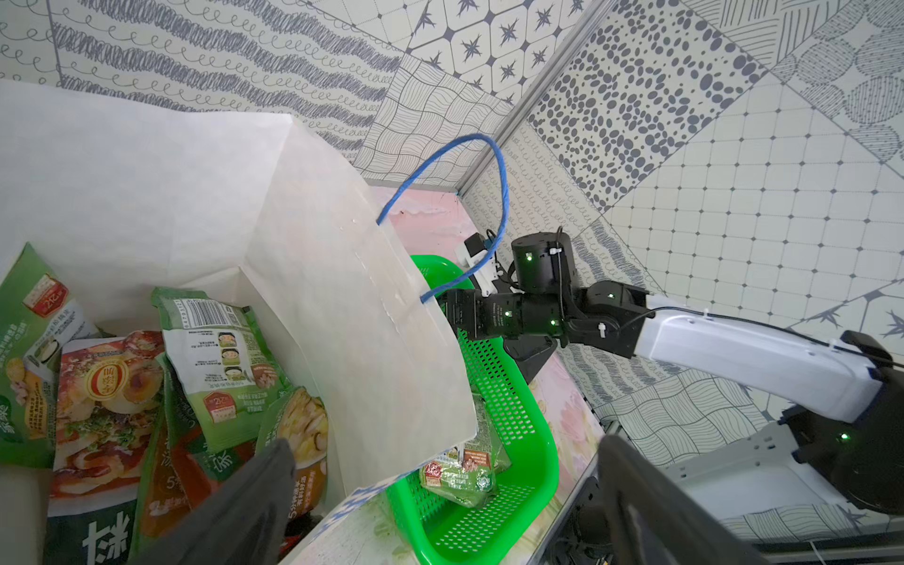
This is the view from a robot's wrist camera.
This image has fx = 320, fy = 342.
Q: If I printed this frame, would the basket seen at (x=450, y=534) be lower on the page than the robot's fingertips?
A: yes
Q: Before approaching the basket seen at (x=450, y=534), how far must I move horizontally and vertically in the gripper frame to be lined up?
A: right 0.5 centimetres and down 34.9 centimetres
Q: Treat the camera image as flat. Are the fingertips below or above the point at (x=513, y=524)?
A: above
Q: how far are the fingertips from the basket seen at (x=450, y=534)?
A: 37.9 centimetres
